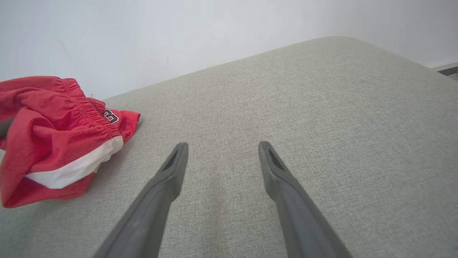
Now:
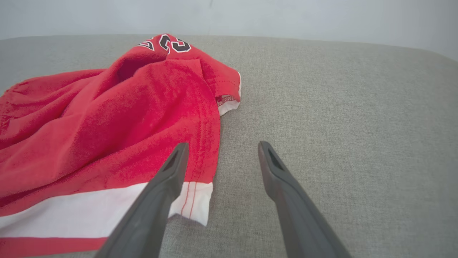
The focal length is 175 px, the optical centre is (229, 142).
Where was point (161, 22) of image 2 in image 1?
[135, 86]
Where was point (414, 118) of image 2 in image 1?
[303, 69]
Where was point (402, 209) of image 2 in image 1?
[301, 110]
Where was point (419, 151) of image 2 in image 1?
[308, 82]
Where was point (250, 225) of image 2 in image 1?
[205, 149]
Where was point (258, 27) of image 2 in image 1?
[205, 68]
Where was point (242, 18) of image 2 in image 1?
[191, 65]
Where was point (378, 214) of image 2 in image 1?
[285, 117]
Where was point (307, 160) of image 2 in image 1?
[236, 109]
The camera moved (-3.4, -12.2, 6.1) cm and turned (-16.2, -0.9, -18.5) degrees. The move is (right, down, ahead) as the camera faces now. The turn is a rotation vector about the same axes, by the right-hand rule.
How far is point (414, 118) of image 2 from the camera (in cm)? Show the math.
In image 1: (303, 69)
Lens distortion: too large to triangulate
Depth ≈ 18.6 cm
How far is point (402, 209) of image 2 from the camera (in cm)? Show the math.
In image 1: (301, 110)
Lens distortion: too large to triangulate
Depth ≈ 13.8 cm
